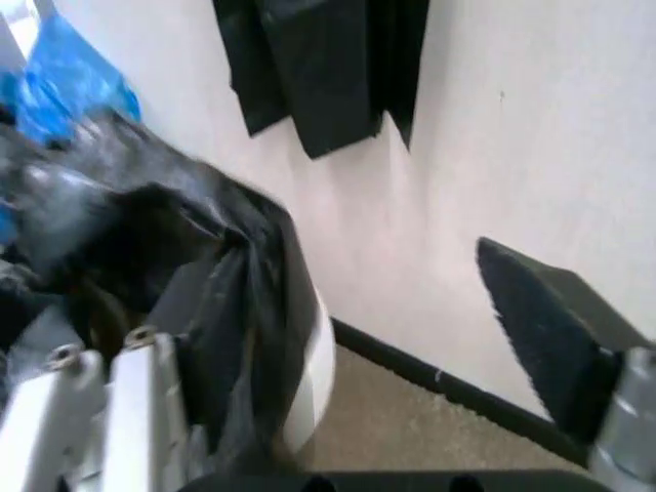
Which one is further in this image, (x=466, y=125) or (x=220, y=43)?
(x=220, y=43)

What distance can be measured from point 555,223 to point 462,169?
11.5 cm

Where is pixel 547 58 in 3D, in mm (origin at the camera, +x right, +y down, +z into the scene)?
(213, -135, 313)

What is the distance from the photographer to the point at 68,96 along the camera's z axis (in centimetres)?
60.3

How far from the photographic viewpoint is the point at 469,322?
1.726ft

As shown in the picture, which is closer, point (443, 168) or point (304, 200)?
point (443, 168)

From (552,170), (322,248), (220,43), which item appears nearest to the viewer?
(552,170)

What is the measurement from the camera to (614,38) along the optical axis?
0.28 meters

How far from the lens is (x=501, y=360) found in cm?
53.5

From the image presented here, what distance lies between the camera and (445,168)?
419mm

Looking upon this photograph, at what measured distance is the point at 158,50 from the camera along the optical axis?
552mm

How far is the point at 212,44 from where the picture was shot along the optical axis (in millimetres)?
493

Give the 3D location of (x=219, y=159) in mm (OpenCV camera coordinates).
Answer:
(-195, -124, 618)

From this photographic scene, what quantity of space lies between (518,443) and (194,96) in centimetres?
72.2

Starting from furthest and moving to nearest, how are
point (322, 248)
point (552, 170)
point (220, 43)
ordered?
point (322, 248), point (220, 43), point (552, 170)

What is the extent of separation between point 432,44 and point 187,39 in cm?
37.1

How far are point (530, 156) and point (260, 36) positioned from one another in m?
0.32

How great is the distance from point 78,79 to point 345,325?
0.62 meters

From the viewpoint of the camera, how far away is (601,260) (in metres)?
0.38

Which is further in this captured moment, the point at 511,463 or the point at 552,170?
the point at 511,463

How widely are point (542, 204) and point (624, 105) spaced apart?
4.06 inches

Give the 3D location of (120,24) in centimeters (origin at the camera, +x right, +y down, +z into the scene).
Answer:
(-35.0, -28.8, 56.4)

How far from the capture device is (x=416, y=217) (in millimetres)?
476
